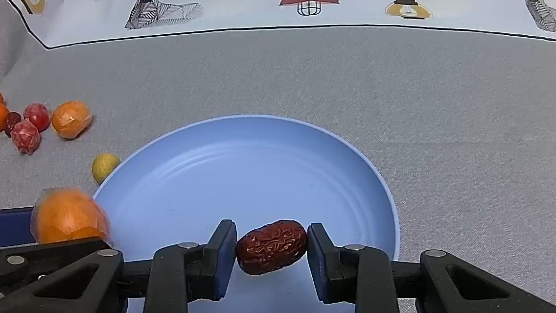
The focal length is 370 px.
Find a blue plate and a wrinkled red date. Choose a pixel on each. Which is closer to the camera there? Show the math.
Blue plate: pixel (255, 171), depth ≈ 27.1 cm
Wrinkled red date: pixel (274, 246), depth ≈ 13.7 cm
Depths: 13.7 < 27.1
Answer: wrinkled red date
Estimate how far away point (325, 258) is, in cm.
10.7
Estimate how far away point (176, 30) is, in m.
0.482
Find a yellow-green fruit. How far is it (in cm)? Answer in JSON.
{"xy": [105, 162], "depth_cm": 27.0}
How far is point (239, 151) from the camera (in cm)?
28.4
